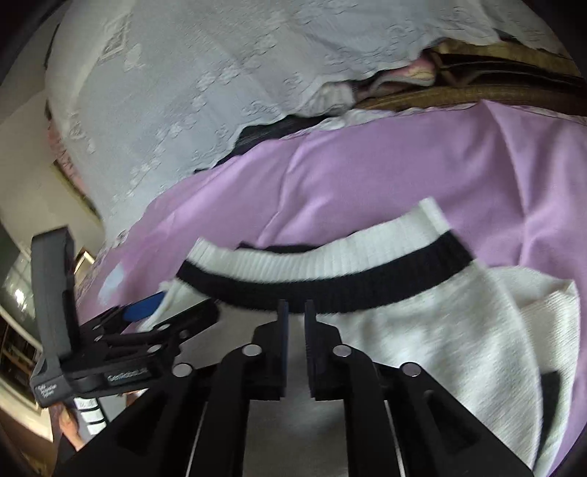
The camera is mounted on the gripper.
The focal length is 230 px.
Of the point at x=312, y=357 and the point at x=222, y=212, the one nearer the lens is the point at x=312, y=357.
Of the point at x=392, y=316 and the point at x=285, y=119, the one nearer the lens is the point at x=392, y=316.
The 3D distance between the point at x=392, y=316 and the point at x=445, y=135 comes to 18 cm.
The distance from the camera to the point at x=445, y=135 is 16 cm.
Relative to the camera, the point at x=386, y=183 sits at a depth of 18 cm.
